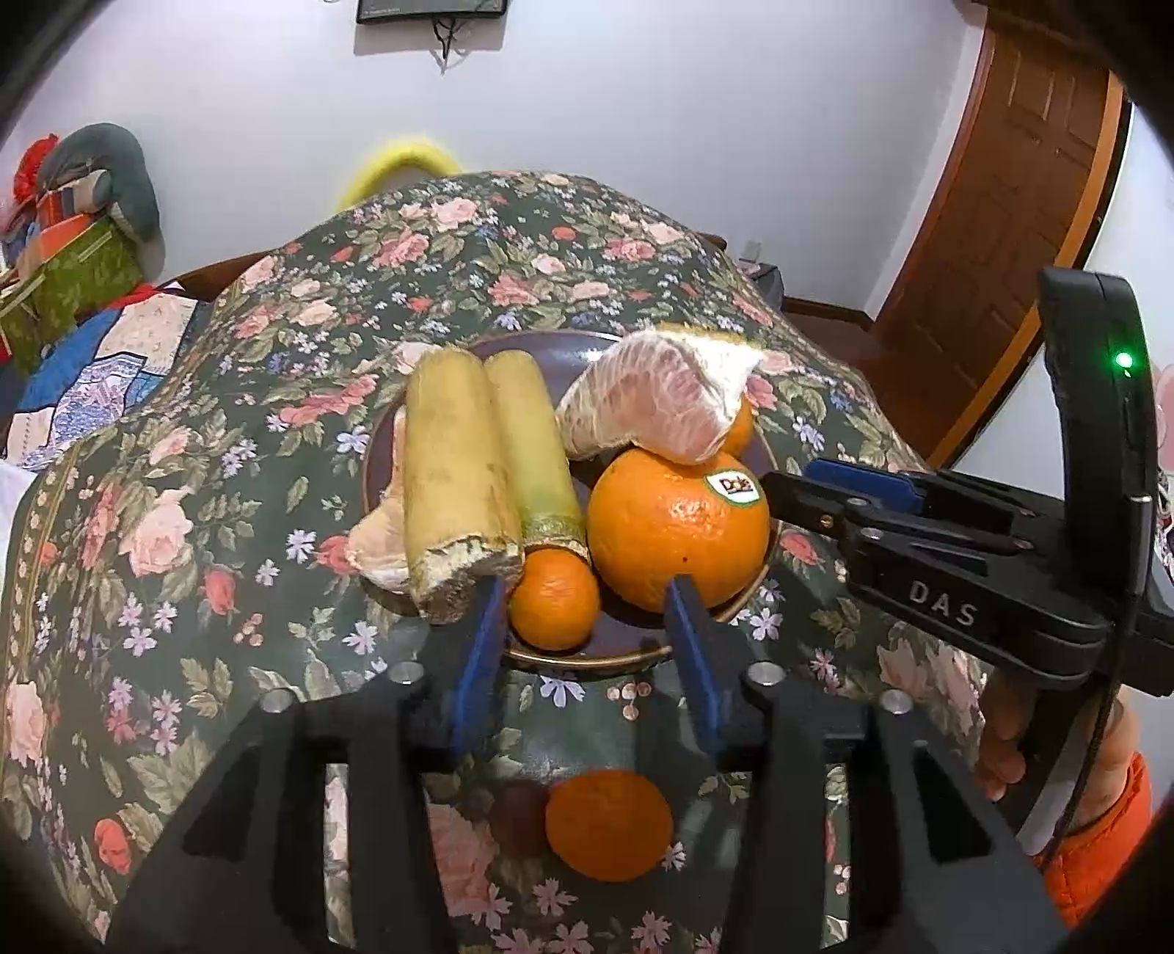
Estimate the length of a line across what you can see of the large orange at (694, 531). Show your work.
Actual span ~ 6.2 cm
Edges: (587, 526), (768, 536)
Apparent span = sqrt((768 - 587)**2 + (536 - 526)**2) = 181 px
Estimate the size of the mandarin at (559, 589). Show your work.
Actual span ~ 3.3 cm
Edges: (539, 648), (573, 553)
Apparent span = sqrt((573 - 539)**2 + (648 - 553)**2) = 101 px
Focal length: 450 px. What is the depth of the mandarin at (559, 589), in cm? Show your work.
Depth = focal length * actual span / apparent span = 450 * 3.3 / 101 = 14.7 cm
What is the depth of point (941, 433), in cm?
147.7
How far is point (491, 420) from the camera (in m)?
0.157
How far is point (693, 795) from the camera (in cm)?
12.0
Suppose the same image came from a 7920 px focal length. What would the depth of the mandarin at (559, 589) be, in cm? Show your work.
Depth = focal length * actual span / apparent span = 7920 * 3.3 / 101 = 258.8 cm
